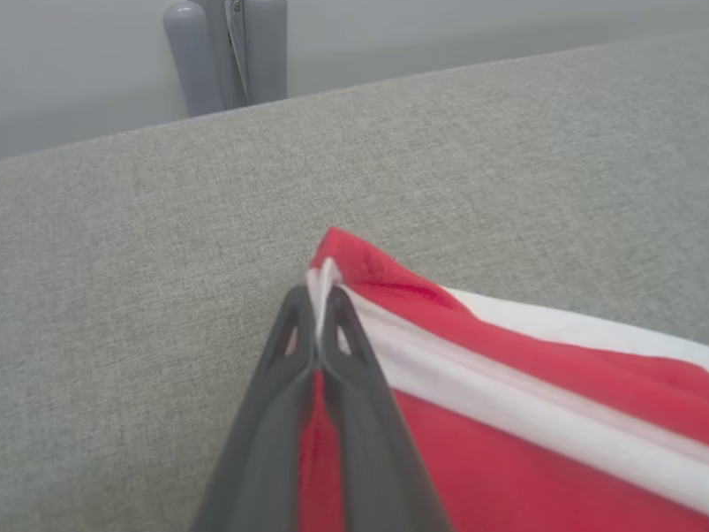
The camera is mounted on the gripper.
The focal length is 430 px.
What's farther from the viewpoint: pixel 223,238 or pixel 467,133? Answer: pixel 467,133
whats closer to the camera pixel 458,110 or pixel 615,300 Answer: pixel 615,300
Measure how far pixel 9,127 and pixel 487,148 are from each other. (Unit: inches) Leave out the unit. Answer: 16.7
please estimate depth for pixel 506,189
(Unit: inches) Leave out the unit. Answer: 7.3
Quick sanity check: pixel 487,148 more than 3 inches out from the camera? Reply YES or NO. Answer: YES.
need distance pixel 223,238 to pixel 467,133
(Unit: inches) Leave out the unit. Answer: 4.7
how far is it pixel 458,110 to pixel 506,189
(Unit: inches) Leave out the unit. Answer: 1.9
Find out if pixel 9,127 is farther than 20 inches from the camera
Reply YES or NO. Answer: NO.
